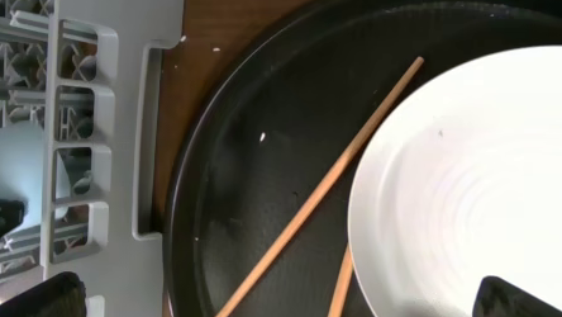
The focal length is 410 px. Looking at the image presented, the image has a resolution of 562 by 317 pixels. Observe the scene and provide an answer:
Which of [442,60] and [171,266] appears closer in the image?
[442,60]

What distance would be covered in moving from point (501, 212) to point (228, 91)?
0.620ft

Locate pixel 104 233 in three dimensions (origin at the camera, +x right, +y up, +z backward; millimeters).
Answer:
(-127, -54, -296)

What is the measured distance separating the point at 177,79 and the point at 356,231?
18.7 centimetres

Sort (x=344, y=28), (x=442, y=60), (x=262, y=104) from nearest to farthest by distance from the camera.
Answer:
(x=442, y=60), (x=344, y=28), (x=262, y=104)

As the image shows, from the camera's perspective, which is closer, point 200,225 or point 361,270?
point 361,270

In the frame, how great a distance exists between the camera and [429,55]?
23.6 centimetres

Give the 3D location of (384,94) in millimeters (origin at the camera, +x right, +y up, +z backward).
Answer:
(63, 39, -250)

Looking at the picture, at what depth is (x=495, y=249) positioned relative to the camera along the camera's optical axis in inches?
8.90

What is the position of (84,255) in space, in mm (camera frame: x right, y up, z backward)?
(-137, -67, -285)

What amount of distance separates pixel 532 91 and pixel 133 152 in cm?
25.9

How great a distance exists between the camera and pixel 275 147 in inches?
11.36

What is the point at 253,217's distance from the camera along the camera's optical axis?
30.1 centimetres

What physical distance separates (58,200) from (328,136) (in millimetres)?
180

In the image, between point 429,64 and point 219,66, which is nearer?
point 429,64

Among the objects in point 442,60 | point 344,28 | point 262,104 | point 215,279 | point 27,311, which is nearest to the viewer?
point 27,311

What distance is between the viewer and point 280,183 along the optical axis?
0.945 feet

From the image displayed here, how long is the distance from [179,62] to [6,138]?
133 millimetres

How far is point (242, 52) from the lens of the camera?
28.0 centimetres

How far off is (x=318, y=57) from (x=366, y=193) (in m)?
0.094

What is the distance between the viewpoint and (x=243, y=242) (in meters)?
0.306

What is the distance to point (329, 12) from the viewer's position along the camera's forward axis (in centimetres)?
25.2

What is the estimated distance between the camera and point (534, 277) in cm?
21.8
